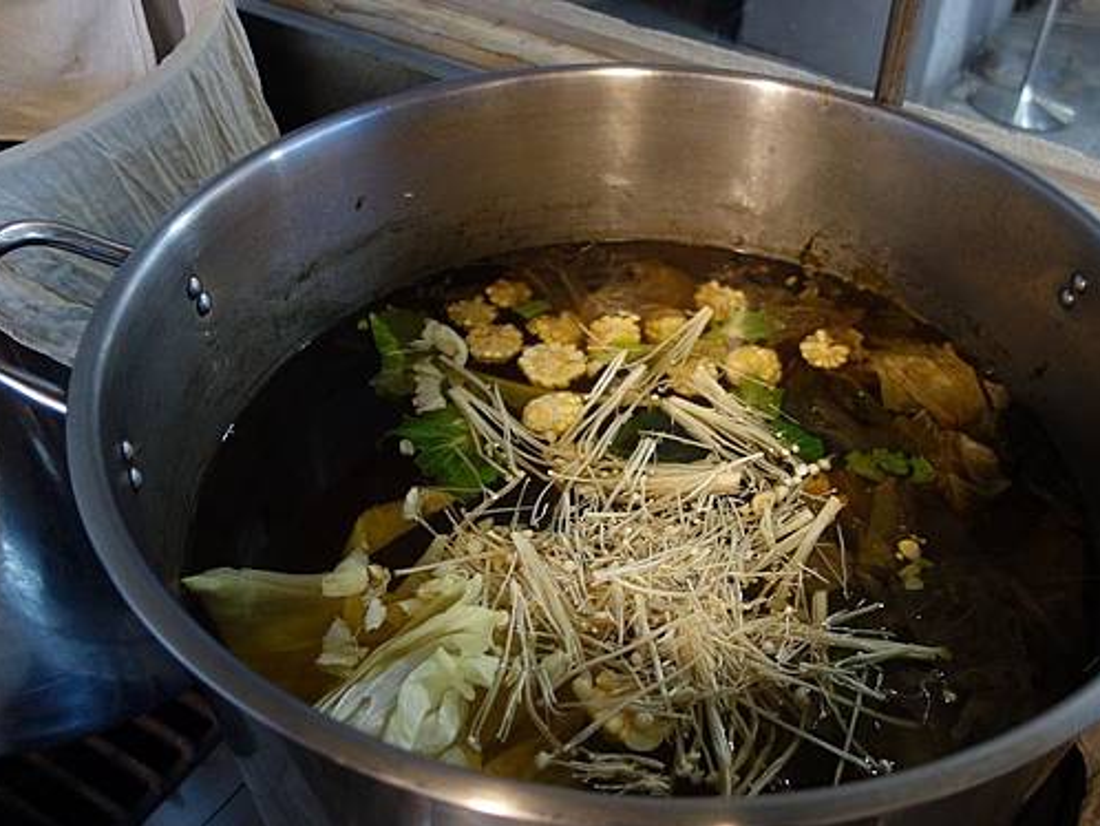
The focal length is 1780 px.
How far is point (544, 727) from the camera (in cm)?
88.4
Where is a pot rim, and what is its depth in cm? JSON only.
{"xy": [564, 798], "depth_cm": 70.8}
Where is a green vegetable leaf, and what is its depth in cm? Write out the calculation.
Pixel: (447, 451)
Opposite edges: (411, 416), (484, 486)
Size in the image = √((484 - 411)² + (486 - 416)²) = 101 px
Actual size ≈ 5.8 cm
Depth = focal length · actual size / size in the image = 1780 · 5.8 / 101 = 102.2 cm
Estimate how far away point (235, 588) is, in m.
0.913
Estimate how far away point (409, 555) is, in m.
0.963
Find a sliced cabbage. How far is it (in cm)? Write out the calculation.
Pixel: (427, 672)
Opposite edges: (378, 736), (480, 579)
Size in the image = √((480 - 378)² + (736 - 579)²) = 187 px
Actual size ≈ 9.1 cm
Depth = focal length · actual size / size in the image = 1780 · 9.1 / 187 = 86.6 cm
